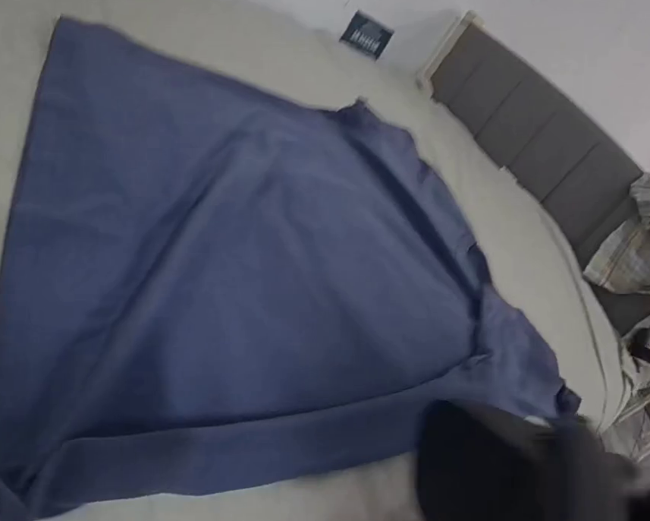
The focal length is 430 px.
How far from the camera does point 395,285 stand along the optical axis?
46.0cm

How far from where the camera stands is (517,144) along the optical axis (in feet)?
3.82

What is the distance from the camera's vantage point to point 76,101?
0.31 m

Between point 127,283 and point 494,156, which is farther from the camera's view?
point 494,156

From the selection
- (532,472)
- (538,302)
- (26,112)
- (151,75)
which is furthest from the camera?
(538,302)

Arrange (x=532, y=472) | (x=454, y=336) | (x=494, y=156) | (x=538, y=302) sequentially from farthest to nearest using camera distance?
(x=494, y=156)
(x=538, y=302)
(x=454, y=336)
(x=532, y=472)

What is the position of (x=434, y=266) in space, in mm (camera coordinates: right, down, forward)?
(139, 9, 543)

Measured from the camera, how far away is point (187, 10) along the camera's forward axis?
63.9 cm

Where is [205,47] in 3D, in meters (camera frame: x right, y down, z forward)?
(-0.163, -0.312, 0.562)

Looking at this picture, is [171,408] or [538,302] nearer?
[171,408]

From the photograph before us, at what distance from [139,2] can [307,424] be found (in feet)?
2.07

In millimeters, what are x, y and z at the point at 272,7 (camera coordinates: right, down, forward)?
(-119, -735, 1120)

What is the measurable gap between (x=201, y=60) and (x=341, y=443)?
0.49 meters

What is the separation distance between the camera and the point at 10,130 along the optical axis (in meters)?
0.25

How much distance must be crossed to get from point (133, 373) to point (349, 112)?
0.53m

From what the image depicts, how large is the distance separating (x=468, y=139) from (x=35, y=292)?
120.7cm

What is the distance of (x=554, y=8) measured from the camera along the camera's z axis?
1516mm

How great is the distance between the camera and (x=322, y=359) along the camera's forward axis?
1.077 ft

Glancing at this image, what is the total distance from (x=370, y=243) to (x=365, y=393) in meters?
0.19

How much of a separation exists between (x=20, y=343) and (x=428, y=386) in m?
0.32

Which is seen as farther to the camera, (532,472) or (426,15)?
(426,15)

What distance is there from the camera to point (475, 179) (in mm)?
932

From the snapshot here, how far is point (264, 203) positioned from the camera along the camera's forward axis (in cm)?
39.9
